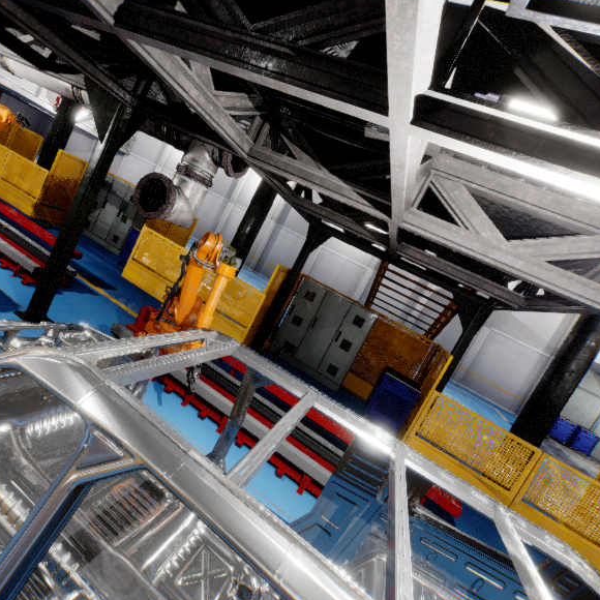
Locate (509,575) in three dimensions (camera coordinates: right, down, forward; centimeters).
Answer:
(131, 173, 220)

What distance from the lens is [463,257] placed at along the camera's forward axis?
7.00 meters

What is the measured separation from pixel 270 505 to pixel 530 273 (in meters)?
3.62

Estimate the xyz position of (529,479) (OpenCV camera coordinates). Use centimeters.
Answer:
(408, 319, 619)

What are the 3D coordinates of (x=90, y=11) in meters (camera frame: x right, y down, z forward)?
(-1.42, -1.95, 2.12)

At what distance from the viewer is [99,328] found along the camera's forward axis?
556cm

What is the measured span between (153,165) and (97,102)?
27700mm

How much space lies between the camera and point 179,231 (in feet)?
32.6

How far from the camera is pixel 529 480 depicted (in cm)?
619

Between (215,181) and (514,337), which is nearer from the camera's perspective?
(514,337)

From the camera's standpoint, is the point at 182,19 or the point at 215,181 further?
the point at 215,181

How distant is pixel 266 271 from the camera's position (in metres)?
25.1

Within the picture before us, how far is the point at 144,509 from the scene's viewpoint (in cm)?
259

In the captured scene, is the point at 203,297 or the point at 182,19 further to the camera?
the point at 203,297

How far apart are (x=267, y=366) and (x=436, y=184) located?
252 centimetres

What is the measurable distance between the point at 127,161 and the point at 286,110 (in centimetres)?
3114

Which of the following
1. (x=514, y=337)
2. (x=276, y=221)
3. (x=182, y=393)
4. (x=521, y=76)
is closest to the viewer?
(x=521, y=76)

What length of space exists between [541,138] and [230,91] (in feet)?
9.36

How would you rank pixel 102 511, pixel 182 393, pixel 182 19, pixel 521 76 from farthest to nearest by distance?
1. pixel 182 393
2. pixel 102 511
3. pixel 182 19
4. pixel 521 76

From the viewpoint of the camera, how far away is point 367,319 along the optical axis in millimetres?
8267

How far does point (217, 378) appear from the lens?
5.31 m

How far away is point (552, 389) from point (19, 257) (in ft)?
34.4

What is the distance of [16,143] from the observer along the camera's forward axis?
11732mm
